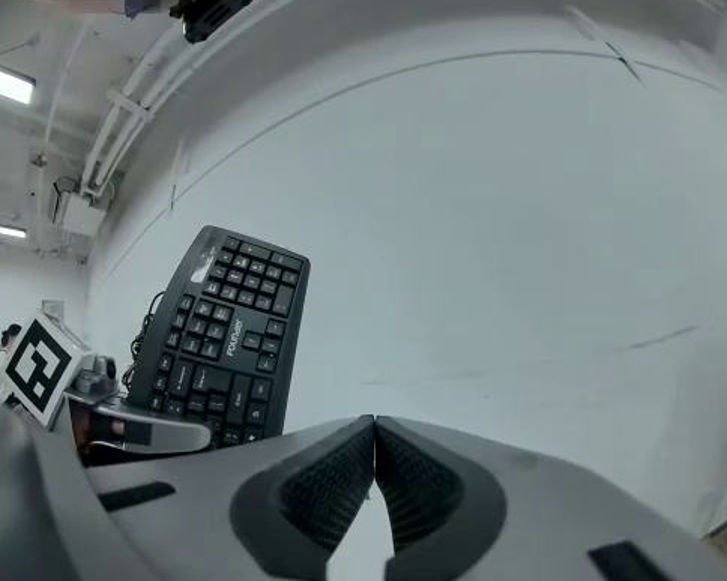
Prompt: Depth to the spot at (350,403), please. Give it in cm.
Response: 57.4 centimeters.

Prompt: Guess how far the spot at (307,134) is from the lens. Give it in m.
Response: I'd say 0.784 meters.

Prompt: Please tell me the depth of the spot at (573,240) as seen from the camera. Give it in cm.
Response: 42.0 centimeters, roughly.

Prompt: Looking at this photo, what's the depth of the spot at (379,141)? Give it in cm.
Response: Maybe 66.0 centimeters.

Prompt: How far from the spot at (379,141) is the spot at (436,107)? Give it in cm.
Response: That's roughly 22.1 centimeters.

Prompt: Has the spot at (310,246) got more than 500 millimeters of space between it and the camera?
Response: Yes.

